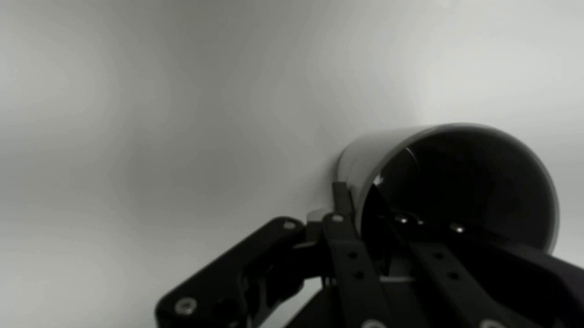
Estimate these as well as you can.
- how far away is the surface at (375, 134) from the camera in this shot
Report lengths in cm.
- About 22.7 cm.
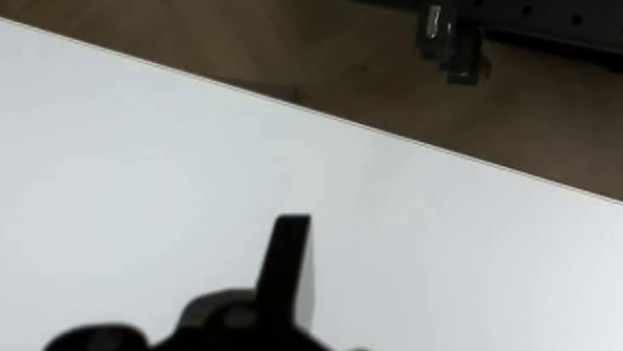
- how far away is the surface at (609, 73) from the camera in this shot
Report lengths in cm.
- About 123.0 cm.
